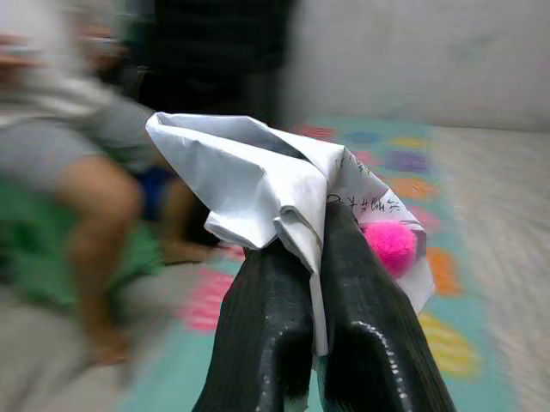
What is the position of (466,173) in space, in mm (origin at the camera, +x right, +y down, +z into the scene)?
(516, -81, 942)

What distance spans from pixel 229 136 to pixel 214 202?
1.8 cm

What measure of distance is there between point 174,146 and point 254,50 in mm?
1040

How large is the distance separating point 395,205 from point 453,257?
61.5cm

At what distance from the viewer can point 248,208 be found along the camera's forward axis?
7.8 cm

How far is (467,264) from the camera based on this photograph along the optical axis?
2.053ft

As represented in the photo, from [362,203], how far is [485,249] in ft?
2.218

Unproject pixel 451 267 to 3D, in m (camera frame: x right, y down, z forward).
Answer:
(0.313, 0.113, 0.619)

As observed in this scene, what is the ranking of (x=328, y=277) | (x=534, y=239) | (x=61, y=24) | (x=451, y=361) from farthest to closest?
(x=61, y=24) → (x=534, y=239) → (x=451, y=361) → (x=328, y=277)

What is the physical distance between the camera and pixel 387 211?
0.351 ft

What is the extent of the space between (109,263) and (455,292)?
2.480ft

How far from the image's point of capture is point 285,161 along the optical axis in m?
0.079

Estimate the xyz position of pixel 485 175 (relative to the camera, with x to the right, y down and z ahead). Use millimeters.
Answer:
(561, -75, 932)

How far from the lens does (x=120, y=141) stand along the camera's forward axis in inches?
36.86

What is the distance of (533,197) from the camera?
2.738 feet

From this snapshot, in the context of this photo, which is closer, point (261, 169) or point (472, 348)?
point (261, 169)

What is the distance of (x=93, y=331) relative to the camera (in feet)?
3.004

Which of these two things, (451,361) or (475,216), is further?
(475,216)

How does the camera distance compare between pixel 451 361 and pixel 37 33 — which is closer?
pixel 451 361

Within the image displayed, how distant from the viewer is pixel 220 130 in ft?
0.304

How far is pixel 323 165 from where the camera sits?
0.085 meters

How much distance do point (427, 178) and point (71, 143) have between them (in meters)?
0.877

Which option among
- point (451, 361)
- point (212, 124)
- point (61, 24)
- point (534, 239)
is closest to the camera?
point (212, 124)
